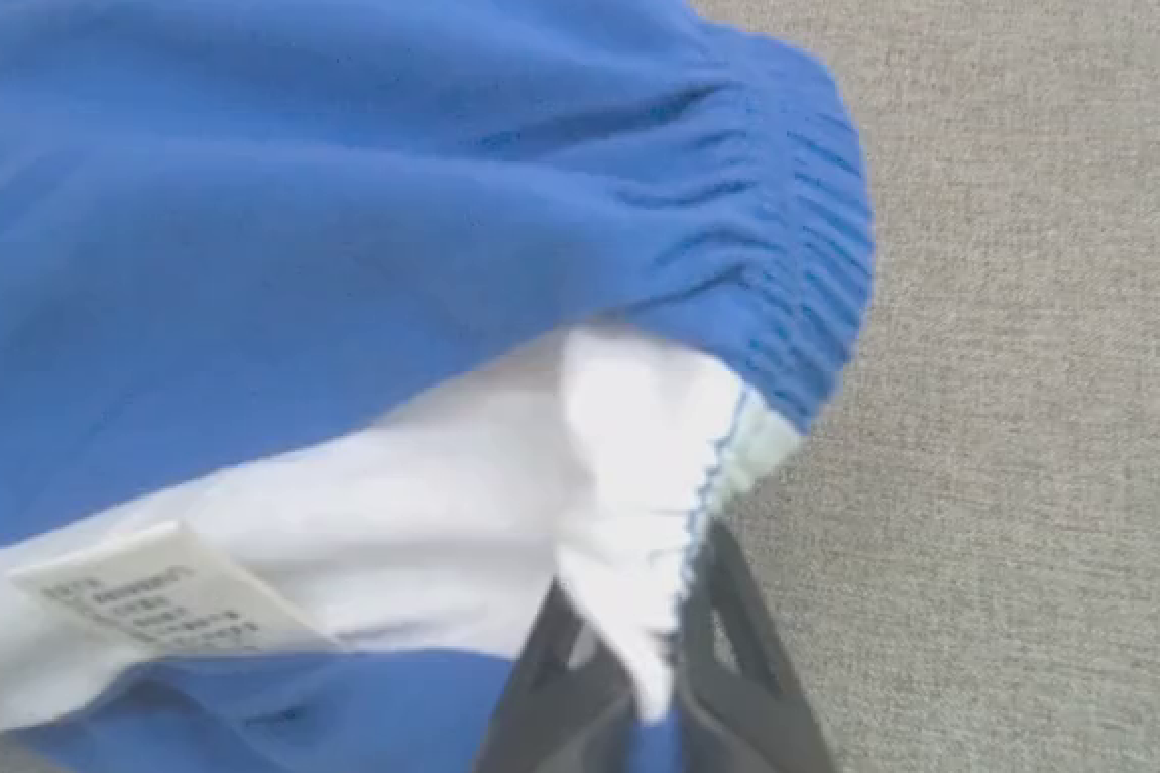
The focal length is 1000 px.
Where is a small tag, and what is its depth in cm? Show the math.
Position in the image: (156, 590)
Edges: (77, 553), (331, 649)
Apparent size = √((331 - 77)² + (649 - 553)²) = 272 px
Real size ≈ 3.3 cm
Depth = focal length × real size / apparent size = 1000 × 3.3 / 272 = 12.1 cm
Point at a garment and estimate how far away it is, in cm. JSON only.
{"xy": [281, 317], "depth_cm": 11.2}
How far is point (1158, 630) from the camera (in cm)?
15.7
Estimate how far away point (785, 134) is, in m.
0.104
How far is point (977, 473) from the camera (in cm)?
17.5
